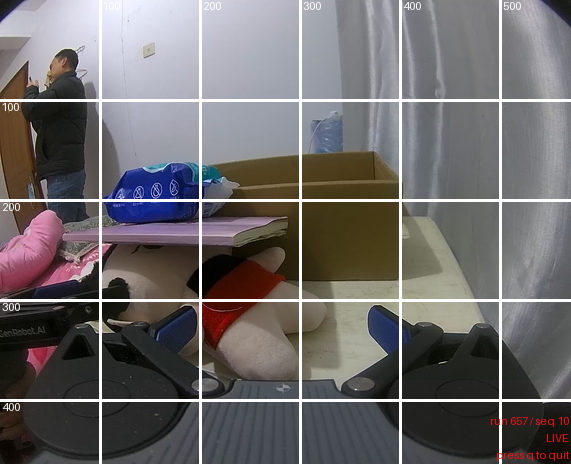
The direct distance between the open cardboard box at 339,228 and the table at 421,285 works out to 11.6 cm.
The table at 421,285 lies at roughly 26.9 cm from the camera.
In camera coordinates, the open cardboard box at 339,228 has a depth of 26.4 cm.
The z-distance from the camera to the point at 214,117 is 125.3 cm.
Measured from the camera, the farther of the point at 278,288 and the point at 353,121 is the point at 353,121.
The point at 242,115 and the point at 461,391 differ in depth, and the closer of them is the point at 461,391.
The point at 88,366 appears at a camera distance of 5.5 cm.
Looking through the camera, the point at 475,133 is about 28.1 cm away.
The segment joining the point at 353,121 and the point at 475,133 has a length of 39.4 cm.
